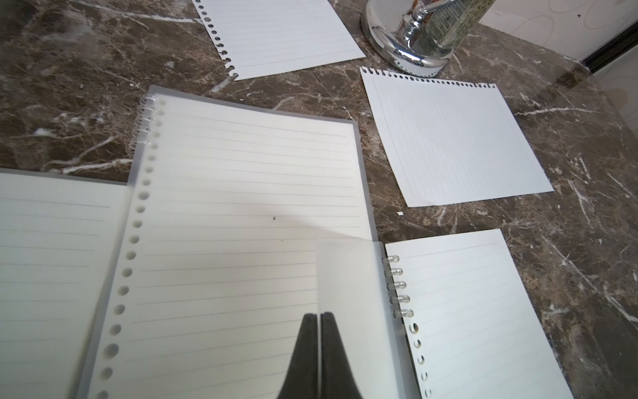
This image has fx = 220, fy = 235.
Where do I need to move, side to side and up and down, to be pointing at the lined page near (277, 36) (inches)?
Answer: 1.8 in left; 5.0 in up.
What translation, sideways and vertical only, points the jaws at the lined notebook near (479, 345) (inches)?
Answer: 5.3 in right; 3.9 in down.
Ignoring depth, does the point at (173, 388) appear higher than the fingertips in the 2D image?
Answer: No.
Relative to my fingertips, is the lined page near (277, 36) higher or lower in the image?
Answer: Higher.
